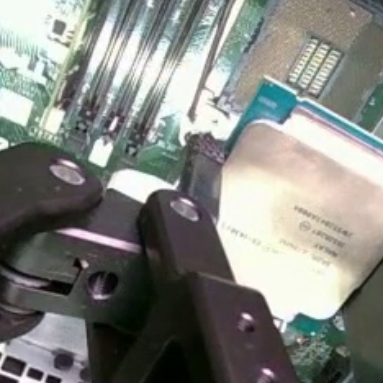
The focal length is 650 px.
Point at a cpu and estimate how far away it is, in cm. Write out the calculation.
Position in the image: (318, 207)
Opposite edges: (225, 167), (381, 257)
Size in the image = √((381 - 225)² + (257 - 167)²) = 180 px
Actual size ≈ 4.2 cm
Depth = focal length · actual size / size in the image = 650 · 4.2 / 180 = 15.2 cm
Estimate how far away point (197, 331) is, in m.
0.08
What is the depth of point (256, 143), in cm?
13.5
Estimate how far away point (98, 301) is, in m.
0.11
